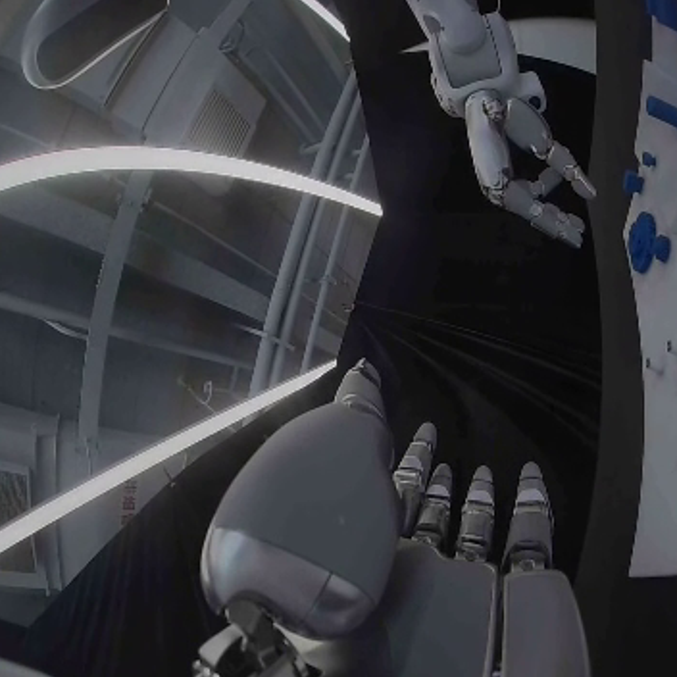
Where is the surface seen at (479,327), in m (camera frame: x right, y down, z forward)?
(0.629, -0.051, 1.078)

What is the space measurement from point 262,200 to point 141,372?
1730 mm

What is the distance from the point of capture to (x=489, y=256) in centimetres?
117.8

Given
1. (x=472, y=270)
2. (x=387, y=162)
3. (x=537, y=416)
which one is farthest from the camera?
(x=387, y=162)

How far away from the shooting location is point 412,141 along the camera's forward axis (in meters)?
1.35

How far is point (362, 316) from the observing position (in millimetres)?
1538

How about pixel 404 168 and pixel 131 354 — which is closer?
pixel 404 168

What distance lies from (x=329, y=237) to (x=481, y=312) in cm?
248.4

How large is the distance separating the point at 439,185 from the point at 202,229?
6.291 feet

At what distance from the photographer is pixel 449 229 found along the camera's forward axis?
1.41 metres

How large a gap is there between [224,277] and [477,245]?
6.450 ft

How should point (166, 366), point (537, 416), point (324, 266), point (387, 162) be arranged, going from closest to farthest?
point (537, 416), point (387, 162), point (166, 366), point (324, 266)

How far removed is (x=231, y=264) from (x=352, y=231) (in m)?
1.74

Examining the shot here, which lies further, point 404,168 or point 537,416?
point 404,168

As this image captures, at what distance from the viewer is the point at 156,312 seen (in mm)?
1967

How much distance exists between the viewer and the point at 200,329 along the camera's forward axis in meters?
2.27

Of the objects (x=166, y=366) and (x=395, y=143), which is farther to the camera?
(x=166, y=366)

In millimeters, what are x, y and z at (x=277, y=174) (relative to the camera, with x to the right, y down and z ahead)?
(-401, -863, 1606)

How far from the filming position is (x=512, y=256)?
109.6cm

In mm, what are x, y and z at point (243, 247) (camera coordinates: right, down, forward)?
(-912, -712, 2422)

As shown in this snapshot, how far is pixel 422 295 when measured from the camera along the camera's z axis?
1.34m

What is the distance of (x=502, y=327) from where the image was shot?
101.1 cm

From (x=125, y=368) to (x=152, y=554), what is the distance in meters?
1.91
